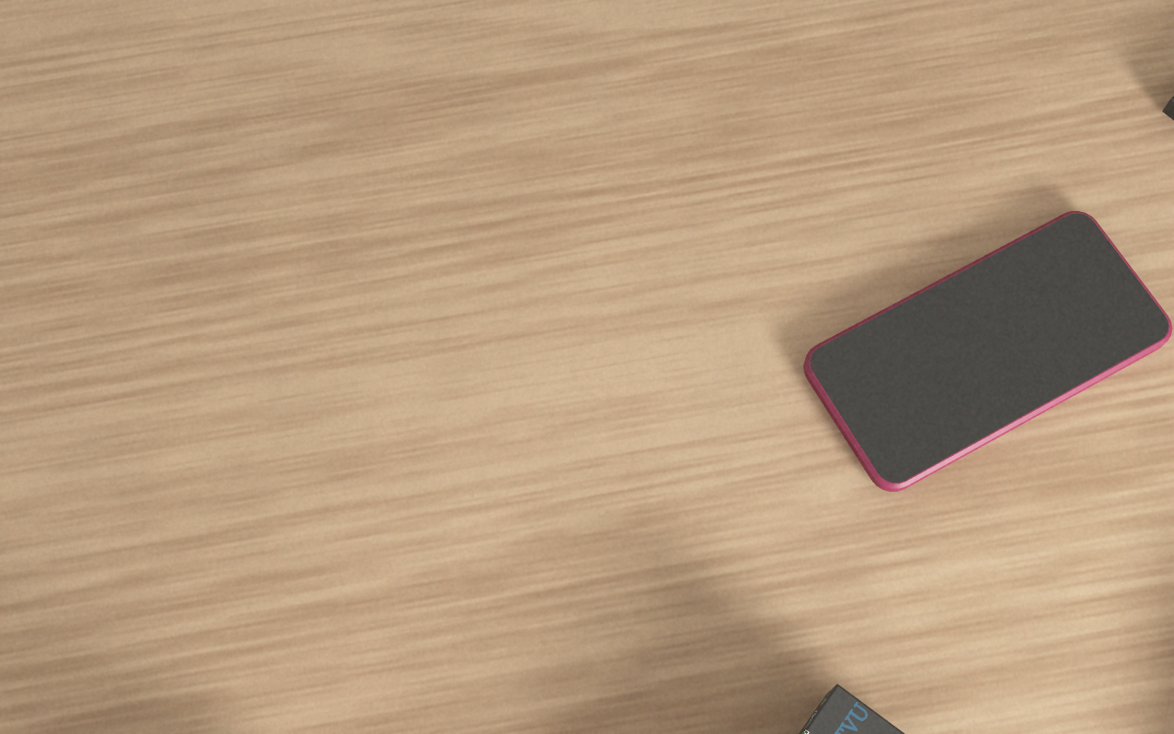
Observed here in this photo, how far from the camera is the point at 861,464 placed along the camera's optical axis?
0.548 m

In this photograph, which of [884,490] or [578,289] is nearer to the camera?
[884,490]

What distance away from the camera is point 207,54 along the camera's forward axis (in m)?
0.632

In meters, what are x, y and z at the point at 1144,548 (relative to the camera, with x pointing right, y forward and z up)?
(0.220, 0.533, -0.072)

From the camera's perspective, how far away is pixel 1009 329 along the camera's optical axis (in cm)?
55.8

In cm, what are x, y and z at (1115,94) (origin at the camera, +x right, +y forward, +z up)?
(23.6, 60.3, 12.2)

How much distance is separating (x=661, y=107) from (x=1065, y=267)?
0.189m

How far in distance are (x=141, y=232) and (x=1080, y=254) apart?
1.338ft

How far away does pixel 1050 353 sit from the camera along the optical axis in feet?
1.817

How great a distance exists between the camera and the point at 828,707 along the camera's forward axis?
48.3cm

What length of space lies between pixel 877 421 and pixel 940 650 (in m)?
0.093

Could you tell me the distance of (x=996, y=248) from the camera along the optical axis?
58.0 centimetres

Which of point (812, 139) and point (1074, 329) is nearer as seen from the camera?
point (1074, 329)

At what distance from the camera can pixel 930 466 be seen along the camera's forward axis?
540 millimetres

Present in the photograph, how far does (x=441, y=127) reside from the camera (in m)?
0.613

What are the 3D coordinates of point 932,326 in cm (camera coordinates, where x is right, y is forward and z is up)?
(14.3, 56.0, 1.7)

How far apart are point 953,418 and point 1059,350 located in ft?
0.178

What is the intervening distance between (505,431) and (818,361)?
133 mm

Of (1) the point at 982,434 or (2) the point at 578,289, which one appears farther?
(2) the point at 578,289

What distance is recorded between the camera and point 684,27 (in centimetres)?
62.5

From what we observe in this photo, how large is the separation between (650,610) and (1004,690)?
0.454 ft
